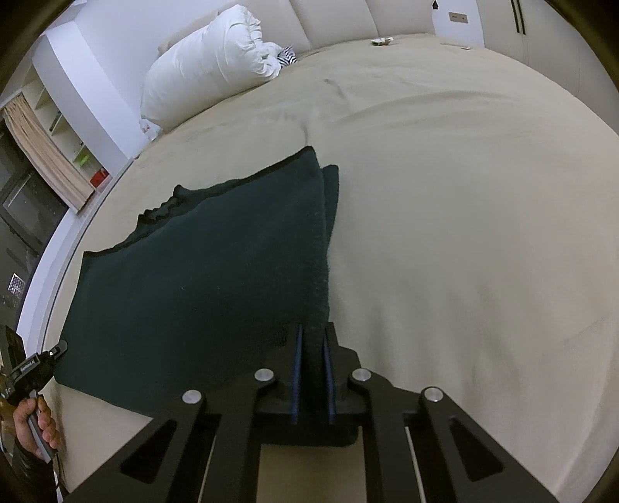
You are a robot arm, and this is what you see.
1. What's the distance to the point at 418,333 from the camera position?
A: 130mm
B: 82mm
C: 325mm
D: 206mm
A
2. What's the distance to the point at 239,371 from the camera position?
A: 132mm
B: 69mm
C: 36mm
A
3. What distance separates the point at 147,337 from the camera?
A: 111mm
B: 252mm
C: 167mm
D: 74mm
C
